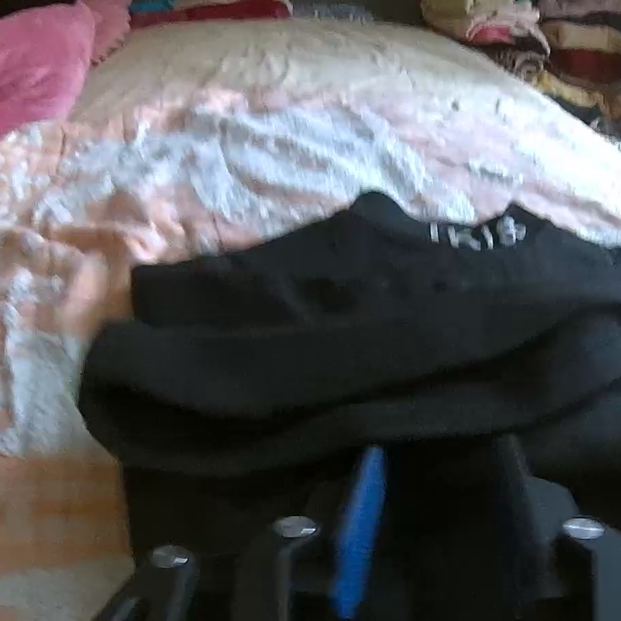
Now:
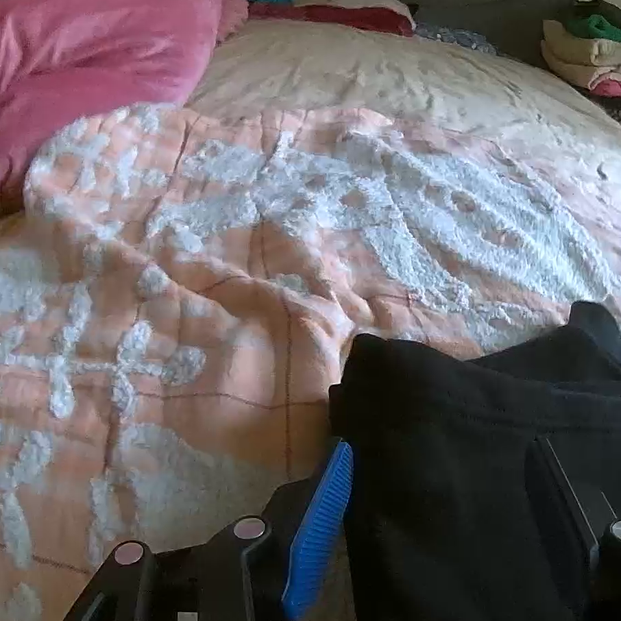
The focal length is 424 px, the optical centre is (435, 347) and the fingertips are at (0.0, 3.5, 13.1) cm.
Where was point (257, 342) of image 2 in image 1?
[96, 262]
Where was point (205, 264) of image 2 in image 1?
[69, 226]
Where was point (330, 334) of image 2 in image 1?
[143, 246]
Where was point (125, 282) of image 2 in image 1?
[15, 248]
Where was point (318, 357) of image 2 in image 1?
[132, 260]
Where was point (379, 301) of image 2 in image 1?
[190, 223]
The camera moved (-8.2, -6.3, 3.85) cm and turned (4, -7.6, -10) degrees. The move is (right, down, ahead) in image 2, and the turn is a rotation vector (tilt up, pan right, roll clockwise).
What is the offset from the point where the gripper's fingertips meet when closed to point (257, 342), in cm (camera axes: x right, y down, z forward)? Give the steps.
In image 1: (96, 262)
Lens distortion: too large to triangulate
Depth ≈ 16.8 cm
Right of the camera ≈ -7.5 cm
Down from the camera ≈ -0.2 cm
From the fingertips = (right, down, depth) − fingertips = (-7.5, -0.2, 16.8) − (0.0, 3.5, 13.1) = (-7.5, -3.7, 3.7) cm
Between the fingers? no
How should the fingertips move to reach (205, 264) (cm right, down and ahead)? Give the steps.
In image 1: (69, 226)
Lens distortion: too large to triangulate
Depth ≈ 19.3 cm
Right of the camera ≈ -11.9 cm
Down from the camera ≈ -4.3 cm
From the fingertips = (right, down, depth) − fingertips = (-11.9, -4.3, 19.3) − (0.0, 3.5, 13.1) = (-11.9, -7.8, 6.2) cm
Between the fingers? no
